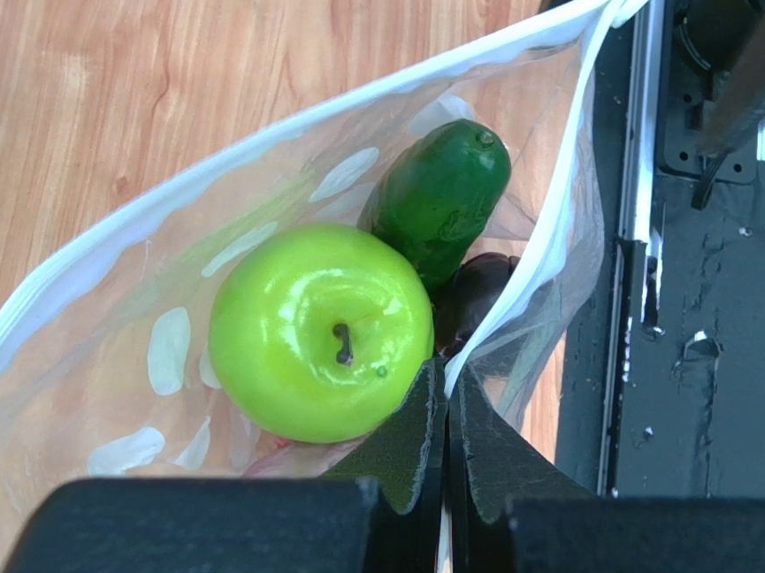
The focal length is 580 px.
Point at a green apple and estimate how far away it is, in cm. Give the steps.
Pixel: (320, 331)
Edges: (256, 423), (381, 241)
Apparent span = sqrt((381 - 256)**2 + (423 - 241)**2) = 221 px
Physical span ~ 7.0 cm
Depth = focal length * physical span / apparent span = 580 * 7.0 / 221 = 18.4 cm
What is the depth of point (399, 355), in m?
0.18
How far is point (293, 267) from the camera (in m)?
0.17
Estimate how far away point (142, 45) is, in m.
0.32
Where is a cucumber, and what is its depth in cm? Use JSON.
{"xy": [442, 195], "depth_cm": 17.0}
